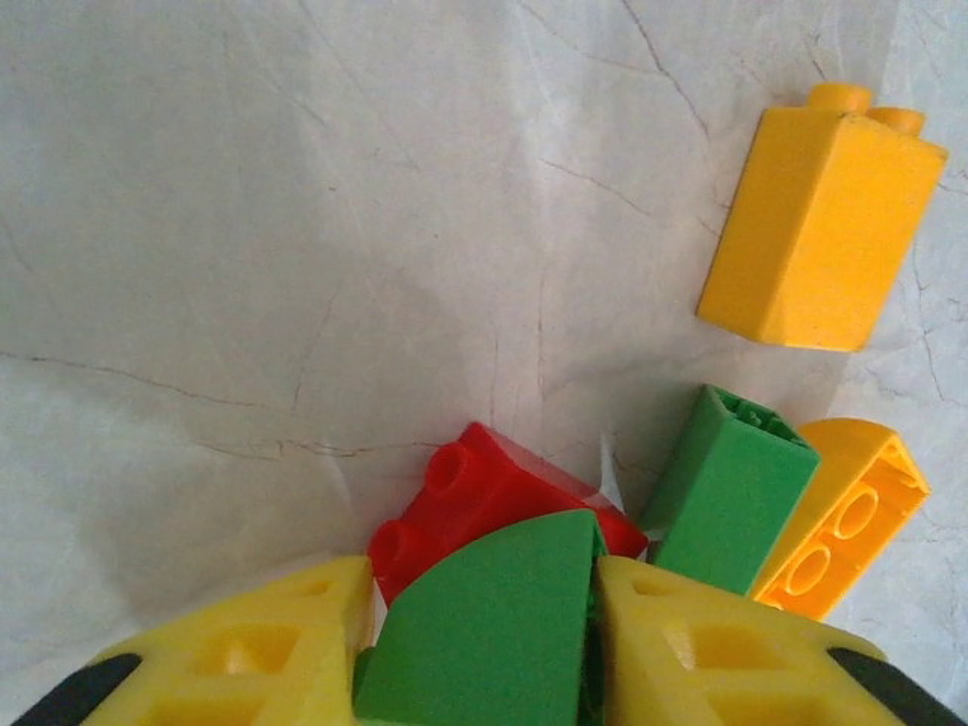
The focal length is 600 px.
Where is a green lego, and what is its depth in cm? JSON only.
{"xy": [734, 480], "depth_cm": 10.2}
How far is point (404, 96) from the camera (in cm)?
7.7
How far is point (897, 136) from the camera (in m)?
0.095
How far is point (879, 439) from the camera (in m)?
0.119
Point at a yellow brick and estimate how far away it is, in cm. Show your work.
Pixel: (838, 182)
Opposite edges: (779, 344), (869, 97)
Apparent size = sqrt((869 - 779)**2 + (344 - 97)**2) = 263 px
Actual size ~ 4.2 cm
Depth = focal length * actual size / apparent size = 600 * 4.2 / 263 = 9.6 cm
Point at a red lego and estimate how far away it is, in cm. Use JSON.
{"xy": [486, 484], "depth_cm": 8.9}
